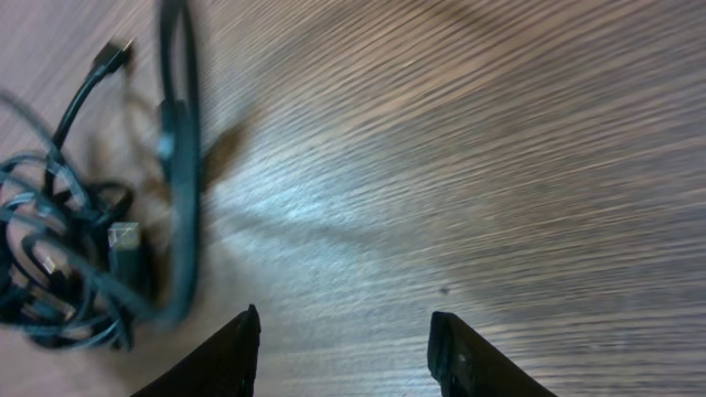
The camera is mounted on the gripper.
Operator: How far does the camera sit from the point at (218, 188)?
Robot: approx. 19 centimeters
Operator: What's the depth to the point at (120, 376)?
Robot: approx. 24 centimeters
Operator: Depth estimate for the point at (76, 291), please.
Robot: approx. 25 centimeters
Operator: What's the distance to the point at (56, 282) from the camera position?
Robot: approx. 25 centimeters
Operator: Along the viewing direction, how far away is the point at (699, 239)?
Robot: approx. 10 centimeters
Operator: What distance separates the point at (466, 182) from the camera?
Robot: approx. 13 centimeters
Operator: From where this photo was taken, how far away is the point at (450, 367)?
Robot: approx. 8 centimeters
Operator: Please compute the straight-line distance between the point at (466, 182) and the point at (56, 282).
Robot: approx. 29 centimeters
